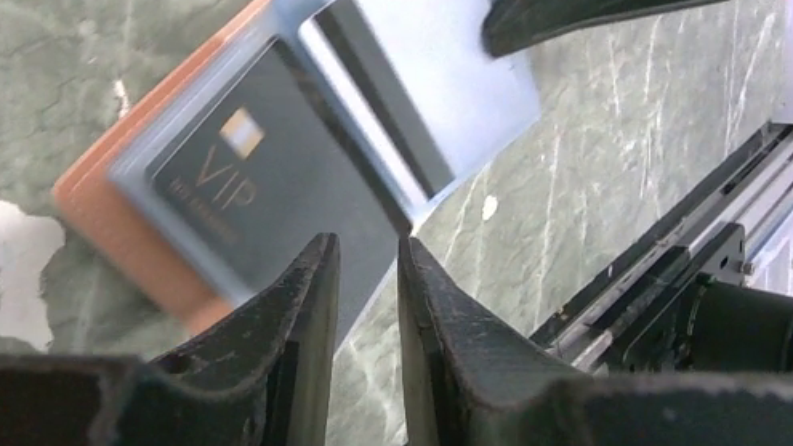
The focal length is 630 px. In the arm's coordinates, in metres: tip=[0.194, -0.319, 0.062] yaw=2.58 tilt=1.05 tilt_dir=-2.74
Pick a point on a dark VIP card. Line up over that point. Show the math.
Dark VIP card: pixel (263, 175)
Where the gripper would land: (281, 231)
Offset right in the picture ≈ -0.007 m
Offset up in the picture ≈ 0.016 m
Picture right, in the arm's axes = (cos(yaw), sin(yaw)) = (cos(2.58), sin(2.58)) = (-0.846, 0.533)
Picture up, in the arm's axes = (-sin(yaw), cos(yaw)) = (-0.533, -0.846)
Move = offset right × picture right + offset up × picture up = -0.007 × (-0.846, 0.533) + 0.016 × (-0.533, -0.846) = (-0.003, -0.017) m
Target = tip + move = (0.194, -0.319) + (-0.003, -0.017) = (0.191, -0.336) m
Length of the move = √((-0.003)² + (-0.017)²) = 0.017 m
Lined up before moving (within 0.02 m)? 0.017 < 0.02, so yes
